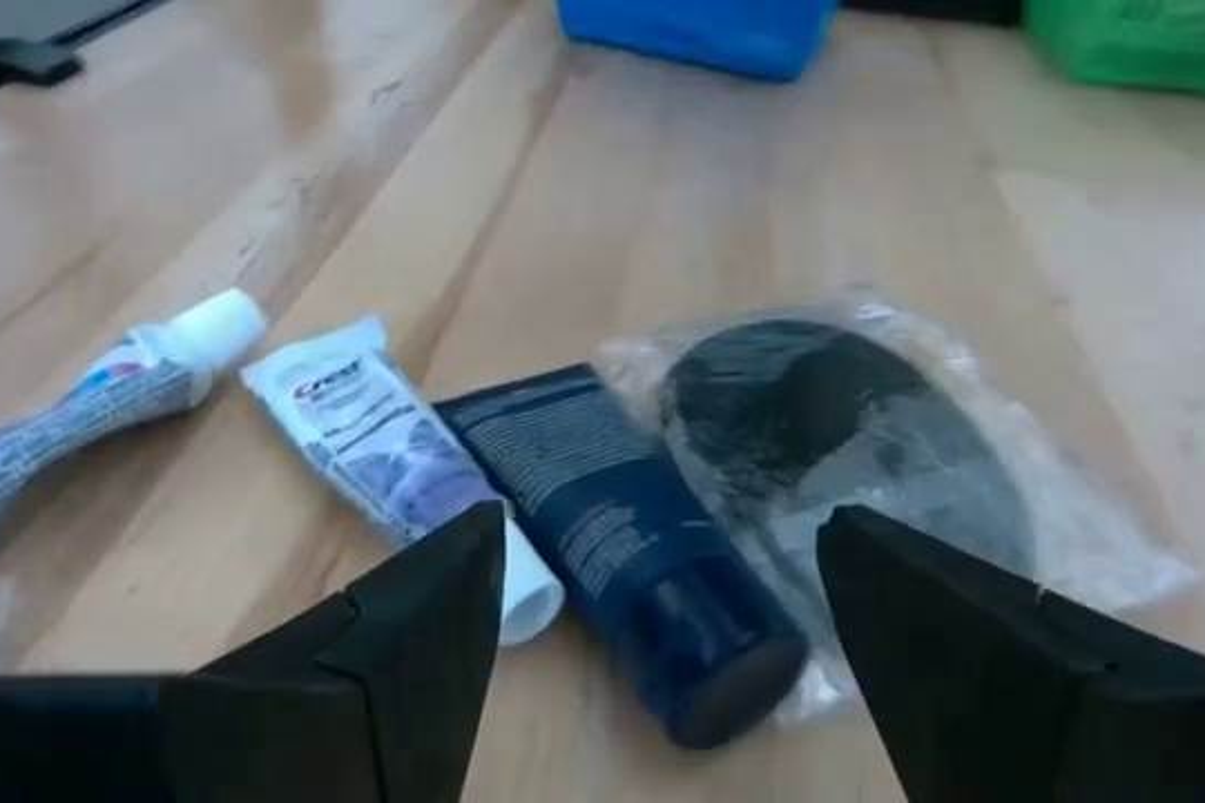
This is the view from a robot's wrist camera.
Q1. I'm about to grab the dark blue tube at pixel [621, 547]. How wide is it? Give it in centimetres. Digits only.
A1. 3.0

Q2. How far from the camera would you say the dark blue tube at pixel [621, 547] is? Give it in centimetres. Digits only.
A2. 12.8

